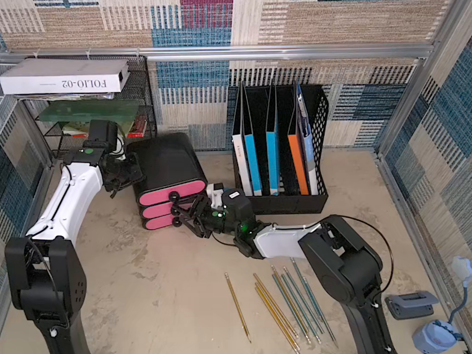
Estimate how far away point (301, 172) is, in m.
0.948
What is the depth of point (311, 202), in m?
1.020
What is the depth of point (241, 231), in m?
0.820
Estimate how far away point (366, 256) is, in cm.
59.2
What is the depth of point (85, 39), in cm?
93.5
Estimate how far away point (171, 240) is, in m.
1.005
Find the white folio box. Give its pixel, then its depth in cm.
(43, 76), 79.9 cm
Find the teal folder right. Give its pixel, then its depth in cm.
(272, 147), 87.8 cm
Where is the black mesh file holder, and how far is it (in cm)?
(275, 163), 92.3 cm
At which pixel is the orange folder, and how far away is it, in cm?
(302, 177), 97.0 cm
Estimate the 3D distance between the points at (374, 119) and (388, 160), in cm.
17.1
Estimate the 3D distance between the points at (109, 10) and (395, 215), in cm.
100.2
